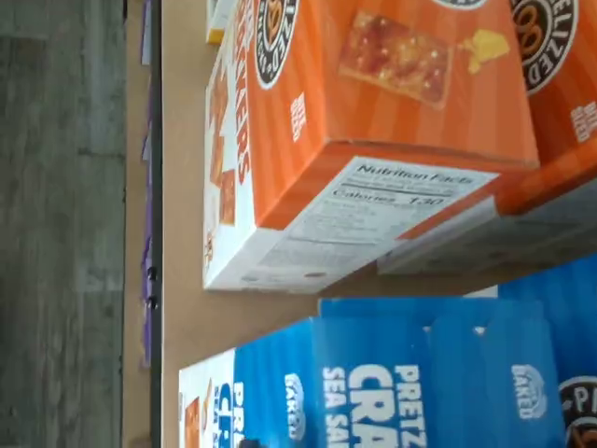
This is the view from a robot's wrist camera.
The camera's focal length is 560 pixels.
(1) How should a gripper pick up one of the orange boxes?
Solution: Grip it gently by two opposite sides so the thin cardboard isn't crushed.
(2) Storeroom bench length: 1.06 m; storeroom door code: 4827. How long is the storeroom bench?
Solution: 1.06 m
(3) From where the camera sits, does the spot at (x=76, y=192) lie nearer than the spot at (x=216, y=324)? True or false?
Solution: false
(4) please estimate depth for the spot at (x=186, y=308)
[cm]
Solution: about 33 cm
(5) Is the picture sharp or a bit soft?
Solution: The picture is a bit soft, and the smaller print is hard to read.
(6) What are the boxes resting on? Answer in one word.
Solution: Shelf
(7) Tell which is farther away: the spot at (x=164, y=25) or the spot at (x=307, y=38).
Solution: the spot at (x=164, y=25)
